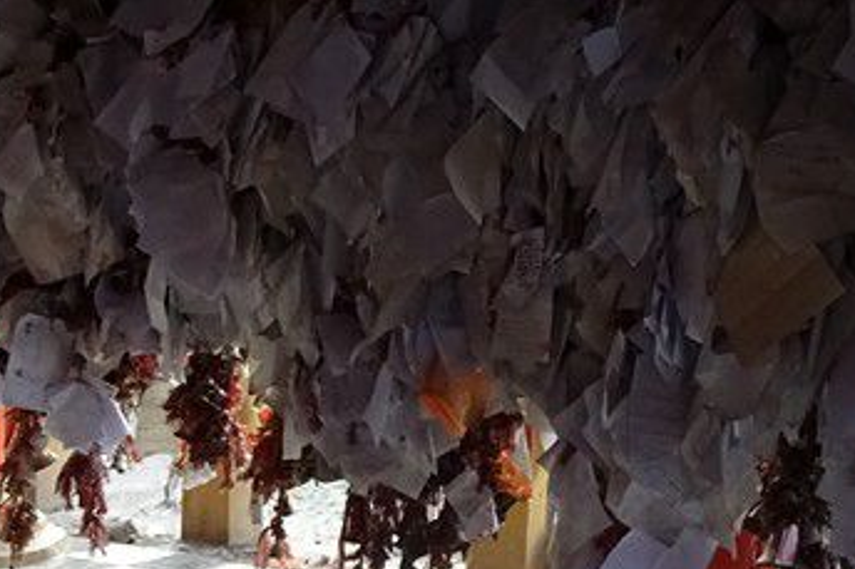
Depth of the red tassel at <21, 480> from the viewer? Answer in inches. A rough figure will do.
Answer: 176 in.
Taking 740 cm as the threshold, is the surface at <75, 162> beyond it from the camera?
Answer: no
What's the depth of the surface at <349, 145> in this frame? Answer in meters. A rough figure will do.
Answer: It's roughly 3.70 m from the lens.
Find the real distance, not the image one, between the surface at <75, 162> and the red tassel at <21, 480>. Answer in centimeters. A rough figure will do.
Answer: That's roughly 89 cm.
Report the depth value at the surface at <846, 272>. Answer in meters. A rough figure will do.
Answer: Roughly 2.95 m.
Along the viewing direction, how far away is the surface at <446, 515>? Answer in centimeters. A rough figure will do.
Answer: The depth is 388 cm.
